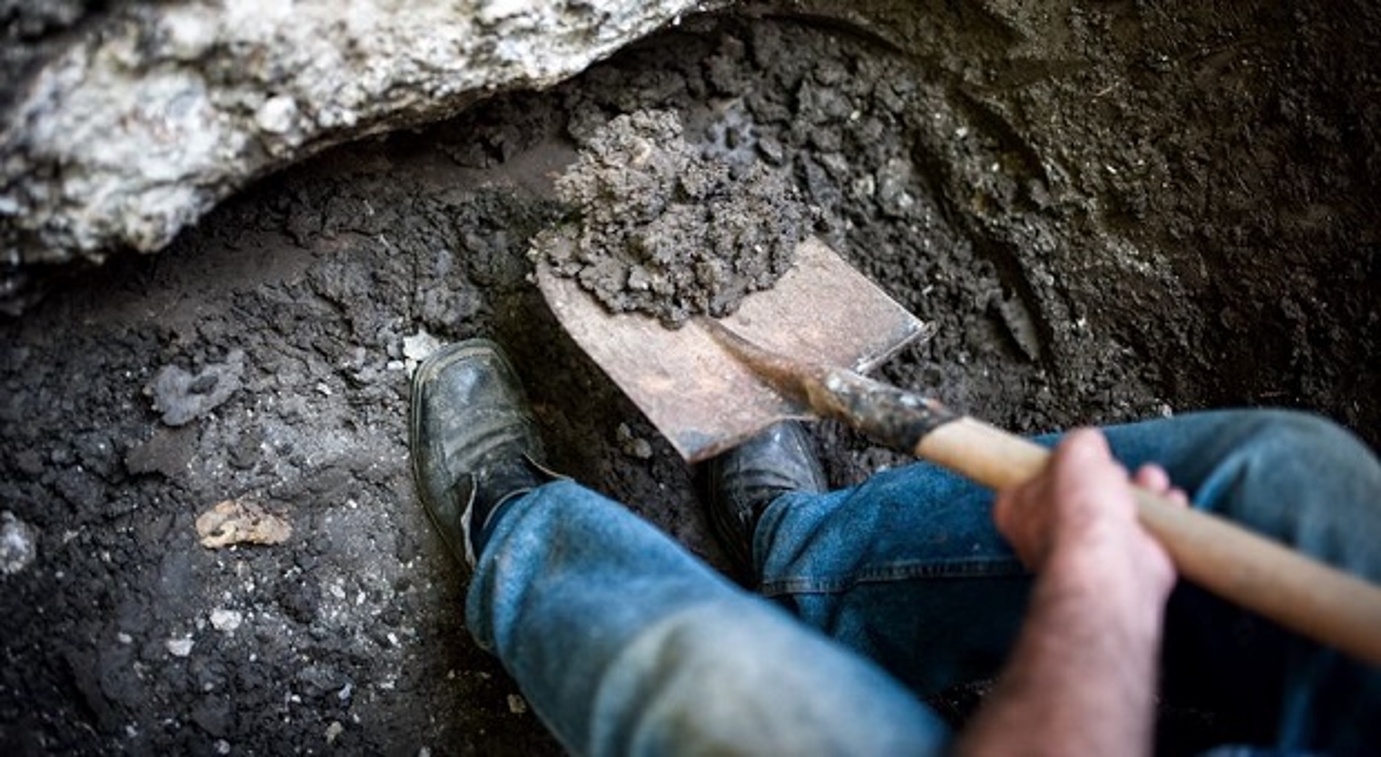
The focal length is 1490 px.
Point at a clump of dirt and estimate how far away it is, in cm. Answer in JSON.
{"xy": [671, 223], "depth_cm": 124.3}
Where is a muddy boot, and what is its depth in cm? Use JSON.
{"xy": [471, 441], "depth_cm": 131.5}
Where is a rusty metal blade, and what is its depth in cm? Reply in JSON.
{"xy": [711, 372], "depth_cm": 123.1}
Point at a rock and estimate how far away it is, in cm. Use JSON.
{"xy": [194, 388], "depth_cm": 126.6}
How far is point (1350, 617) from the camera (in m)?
0.858
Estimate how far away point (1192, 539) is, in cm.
90.5
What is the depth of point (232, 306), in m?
1.282
